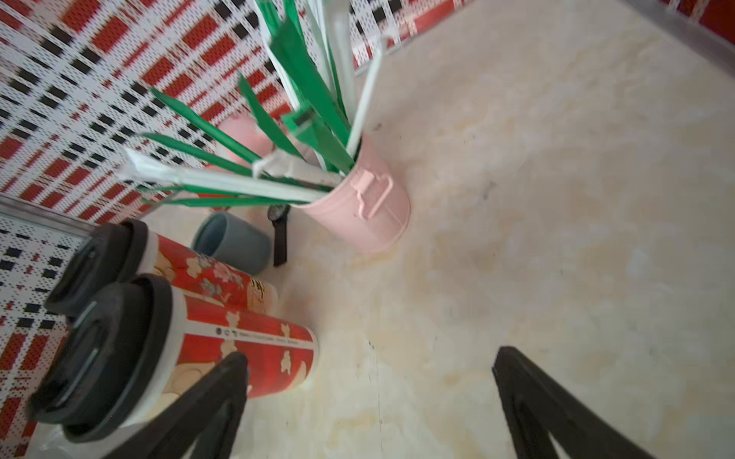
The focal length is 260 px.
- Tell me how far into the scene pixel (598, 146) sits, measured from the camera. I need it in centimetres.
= 23.6
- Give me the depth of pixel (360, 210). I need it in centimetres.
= 22.8
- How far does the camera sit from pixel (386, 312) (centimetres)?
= 26.9
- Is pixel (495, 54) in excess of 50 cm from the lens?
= no
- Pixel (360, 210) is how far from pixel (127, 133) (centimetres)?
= 62.5
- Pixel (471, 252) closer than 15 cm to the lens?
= no
